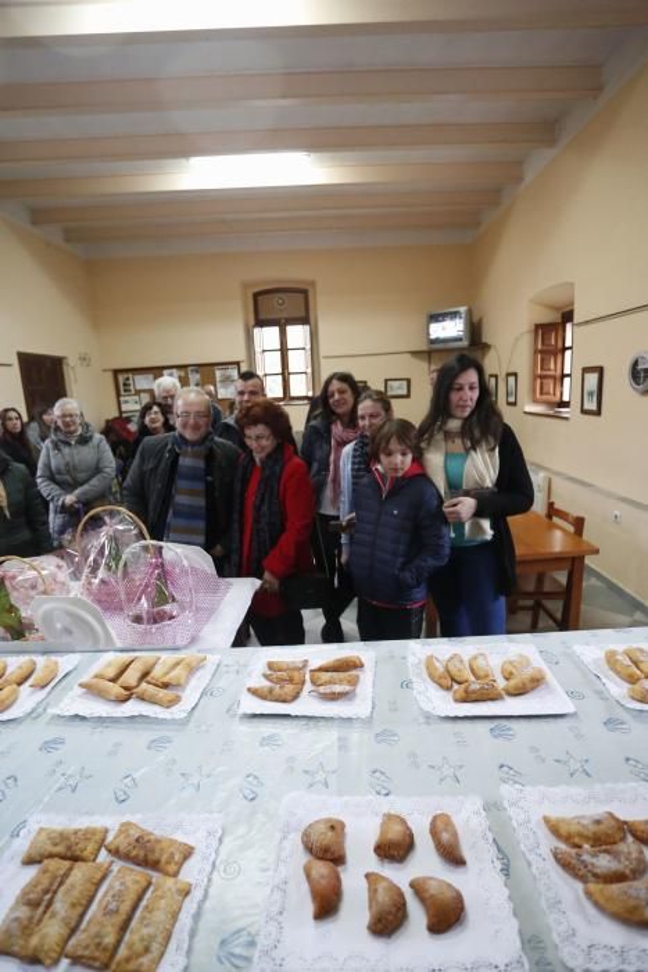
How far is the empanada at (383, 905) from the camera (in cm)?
65.4
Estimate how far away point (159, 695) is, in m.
1.103
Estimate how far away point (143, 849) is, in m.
0.748
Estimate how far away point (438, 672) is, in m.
1.134
